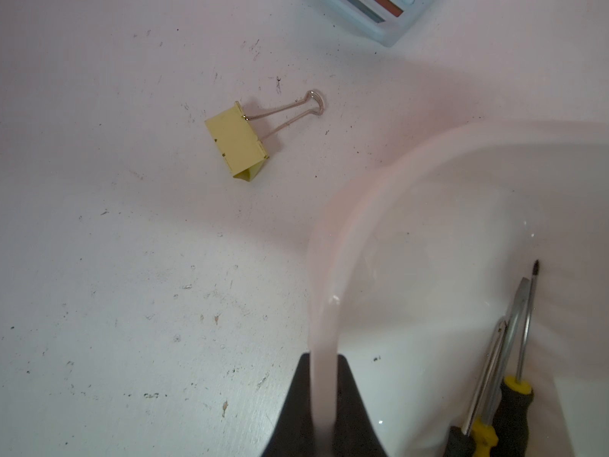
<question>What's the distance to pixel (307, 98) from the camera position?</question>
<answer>228 mm</answer>
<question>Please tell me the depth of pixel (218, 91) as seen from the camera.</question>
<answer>239 mm</answer>
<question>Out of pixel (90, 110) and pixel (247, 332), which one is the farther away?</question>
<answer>pixel (90, 110)</answer>
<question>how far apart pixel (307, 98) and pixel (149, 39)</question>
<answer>167 mm</answer>
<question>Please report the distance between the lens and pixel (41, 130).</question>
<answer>251 mm</answer>
